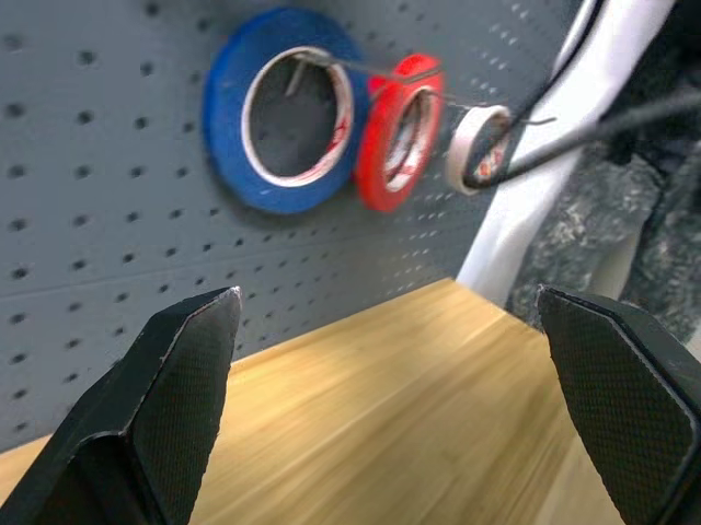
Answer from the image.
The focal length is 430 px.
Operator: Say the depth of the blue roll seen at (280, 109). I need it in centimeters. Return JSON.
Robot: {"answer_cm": 24.9}
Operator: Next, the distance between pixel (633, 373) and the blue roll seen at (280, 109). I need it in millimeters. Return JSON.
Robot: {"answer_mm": 227}
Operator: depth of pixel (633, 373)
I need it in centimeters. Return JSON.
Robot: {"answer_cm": 6.9}
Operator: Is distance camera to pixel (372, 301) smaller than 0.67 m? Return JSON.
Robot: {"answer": true}
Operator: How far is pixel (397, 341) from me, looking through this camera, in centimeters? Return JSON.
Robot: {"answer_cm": 45.3}
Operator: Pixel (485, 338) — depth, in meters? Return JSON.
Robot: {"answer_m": 0.512}
